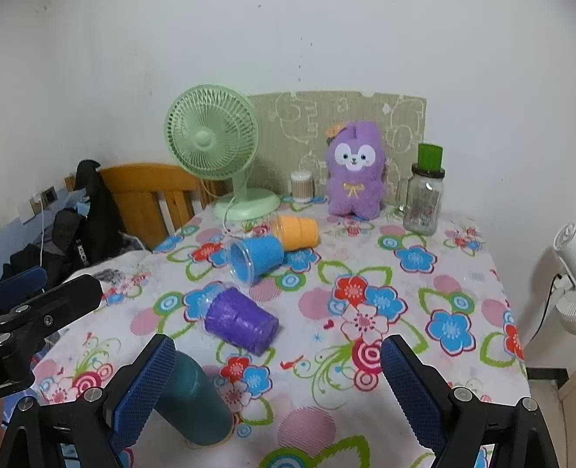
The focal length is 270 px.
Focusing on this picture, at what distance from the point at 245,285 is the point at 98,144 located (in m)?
0.997

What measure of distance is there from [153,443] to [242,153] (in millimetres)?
522

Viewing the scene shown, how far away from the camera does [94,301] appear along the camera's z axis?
10.8cm

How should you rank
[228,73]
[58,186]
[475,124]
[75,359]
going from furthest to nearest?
1. [58,186]
2. [228,73]
3. [475,124]
4. [75,359]

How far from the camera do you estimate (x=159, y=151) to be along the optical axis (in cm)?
83.0

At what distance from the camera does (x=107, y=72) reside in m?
0.717

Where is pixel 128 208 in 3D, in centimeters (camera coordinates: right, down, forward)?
(-64.8, -12.0, 96.7)

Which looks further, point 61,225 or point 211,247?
point 61,225

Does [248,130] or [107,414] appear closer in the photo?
[107,414]

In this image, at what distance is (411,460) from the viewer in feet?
0.563

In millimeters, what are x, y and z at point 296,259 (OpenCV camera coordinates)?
(16, 45, 486)

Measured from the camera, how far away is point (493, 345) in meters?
0.272

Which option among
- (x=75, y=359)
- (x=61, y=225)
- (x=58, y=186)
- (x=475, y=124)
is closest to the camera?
(x=75, y=359)

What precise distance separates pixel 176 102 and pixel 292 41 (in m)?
0.320

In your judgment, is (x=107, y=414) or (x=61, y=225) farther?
(x=61, y=225)

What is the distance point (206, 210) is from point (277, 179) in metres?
0.216

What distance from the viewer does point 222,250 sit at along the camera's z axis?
530 millimetres

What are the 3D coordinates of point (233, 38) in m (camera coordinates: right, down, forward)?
(-0.136, -0.531, 0.574)

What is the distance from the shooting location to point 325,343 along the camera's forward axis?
1.044ft

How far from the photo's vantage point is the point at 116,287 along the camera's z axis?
44.5 centimetres

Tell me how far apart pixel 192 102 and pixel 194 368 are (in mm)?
501

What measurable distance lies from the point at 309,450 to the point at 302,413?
0.045 metres

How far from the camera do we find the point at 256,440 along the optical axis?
0.692ft
